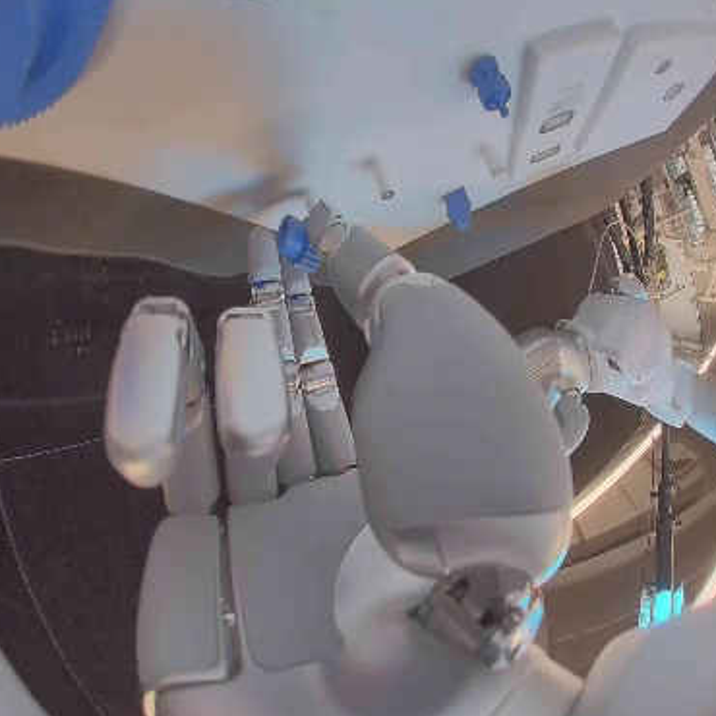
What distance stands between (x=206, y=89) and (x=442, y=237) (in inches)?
11.52

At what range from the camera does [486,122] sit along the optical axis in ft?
0.375

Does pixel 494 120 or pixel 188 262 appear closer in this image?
pixel 494 120

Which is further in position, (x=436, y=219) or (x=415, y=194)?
(x=436, y=219)

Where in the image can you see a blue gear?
(31, 0)

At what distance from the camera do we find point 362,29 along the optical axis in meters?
0.056

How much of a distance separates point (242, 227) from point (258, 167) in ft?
0.163

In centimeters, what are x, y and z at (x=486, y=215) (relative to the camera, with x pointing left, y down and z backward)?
(-15.3, -13.2, -26.6)

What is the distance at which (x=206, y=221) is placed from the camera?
0.125 metres

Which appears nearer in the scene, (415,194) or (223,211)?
(223,211)

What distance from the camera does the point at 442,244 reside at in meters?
0.333

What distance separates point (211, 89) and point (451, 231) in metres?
0.287

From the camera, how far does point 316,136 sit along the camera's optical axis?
0.098m

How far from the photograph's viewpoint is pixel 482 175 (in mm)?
174

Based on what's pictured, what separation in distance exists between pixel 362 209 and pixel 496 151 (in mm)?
104

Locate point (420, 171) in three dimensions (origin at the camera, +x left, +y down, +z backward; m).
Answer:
(-0.042, -0.098, -0.151)

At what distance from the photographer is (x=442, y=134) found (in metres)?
0.118

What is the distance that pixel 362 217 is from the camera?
0.189 m
